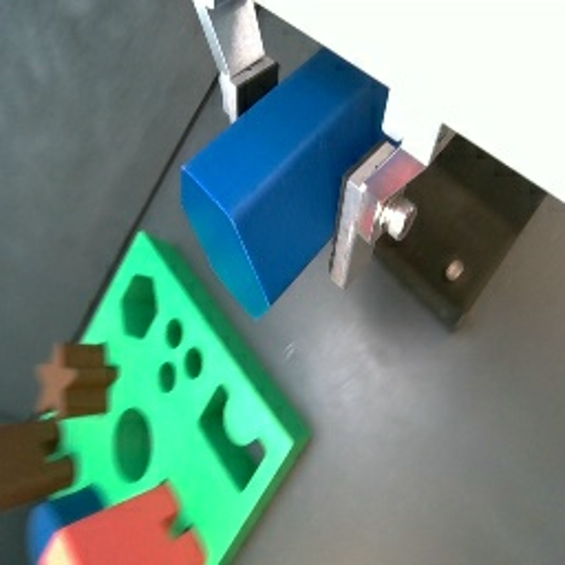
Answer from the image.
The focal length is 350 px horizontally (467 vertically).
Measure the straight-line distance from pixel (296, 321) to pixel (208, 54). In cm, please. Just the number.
25.3
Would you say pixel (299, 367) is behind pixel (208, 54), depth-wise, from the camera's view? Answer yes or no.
no
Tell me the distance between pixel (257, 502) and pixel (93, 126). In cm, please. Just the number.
34.5
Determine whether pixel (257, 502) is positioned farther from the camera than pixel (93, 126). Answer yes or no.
no
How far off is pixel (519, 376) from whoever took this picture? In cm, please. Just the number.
25.7
